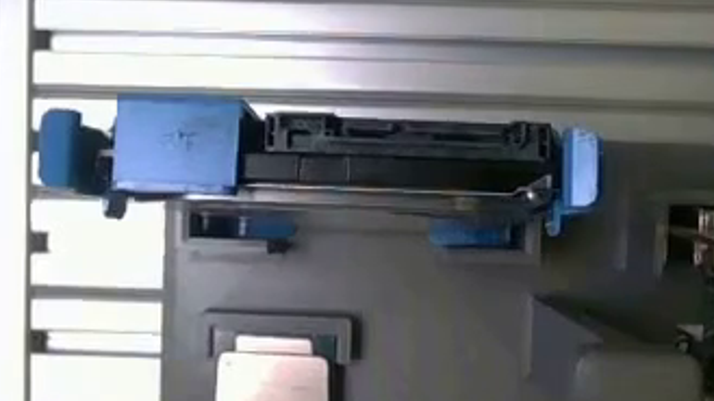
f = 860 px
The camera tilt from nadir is 4 degrees.
